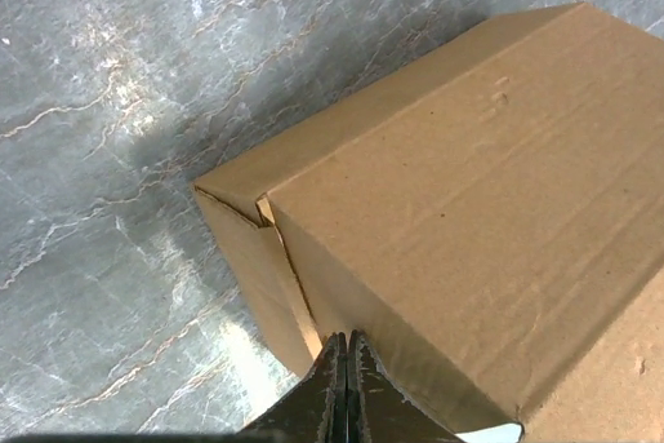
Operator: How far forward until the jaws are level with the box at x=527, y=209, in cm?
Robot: roughly 2.7cm
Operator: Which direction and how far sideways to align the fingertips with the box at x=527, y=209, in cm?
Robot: 5.3cm to the right
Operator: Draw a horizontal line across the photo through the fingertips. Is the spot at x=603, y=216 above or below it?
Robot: above
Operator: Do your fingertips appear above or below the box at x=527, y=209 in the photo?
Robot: below
